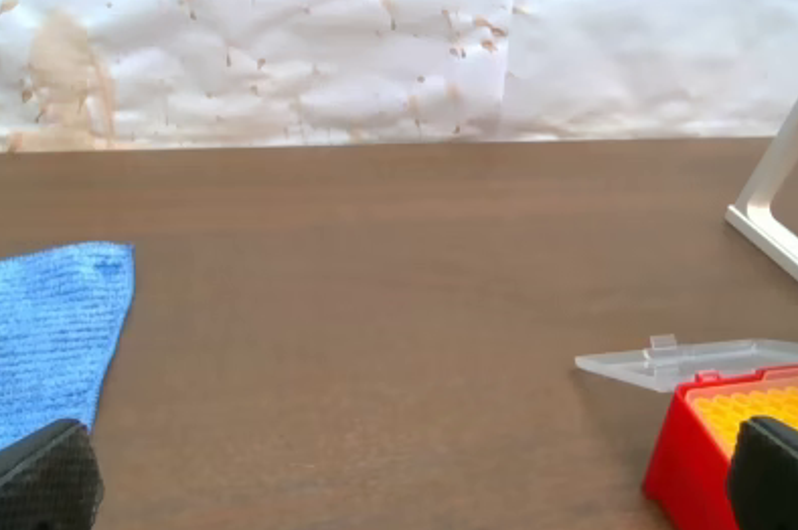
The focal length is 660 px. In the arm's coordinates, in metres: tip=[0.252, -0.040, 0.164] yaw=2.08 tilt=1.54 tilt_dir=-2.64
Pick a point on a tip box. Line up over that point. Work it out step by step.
Tip box: at (715, 448)
Spot straight below the gripper: below the picture
Error right in the picture ≈ 0.126 m
Error up in the picture ≈ 0.123 m
Picture right, in the arm's axes = (cos(yaw), sin(yaw)) = (cos(2.08), sin(2.08)) = (-0.487, 0.873)
Picture up, in the arm's axes = (-sin(yaw), cos(yaw)) = (-0.873, -0.487)
Move = error right × picture right + error up × picture up = 0.126 × (-0.487, 0.873) + 0.123 × (-0.873, -0.487) = (-0.169, 0.050) m
Target = tip + move = (0.252, -0.040) + (-0.169, 0.050) = (0.083, 0.010) m
Distance to move = √((-0.169)² + 0.050²) = 0.176 m
Lined up before moving (within 0.02 m)? 0.176 ≥ 0.02, so no
